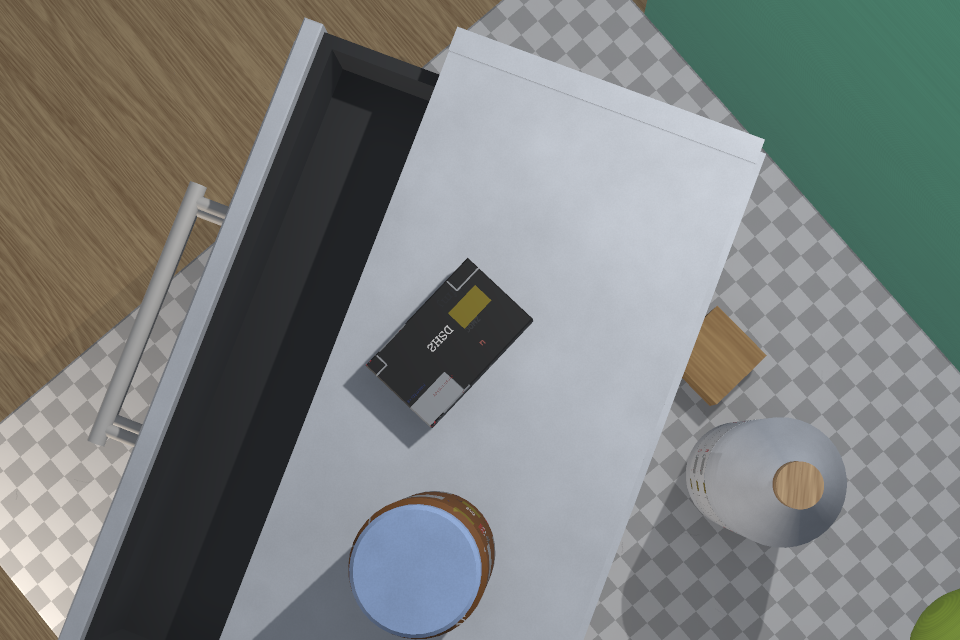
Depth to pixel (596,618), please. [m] about 1.29m
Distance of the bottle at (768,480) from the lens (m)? about 1.01m
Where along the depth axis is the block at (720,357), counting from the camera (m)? about 1.25m
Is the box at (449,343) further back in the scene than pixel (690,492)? no
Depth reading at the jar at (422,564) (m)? about 0.74m
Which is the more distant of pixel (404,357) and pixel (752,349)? pixel (752,349)
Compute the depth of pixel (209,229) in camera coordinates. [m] about 2.21m
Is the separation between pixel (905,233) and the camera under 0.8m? no
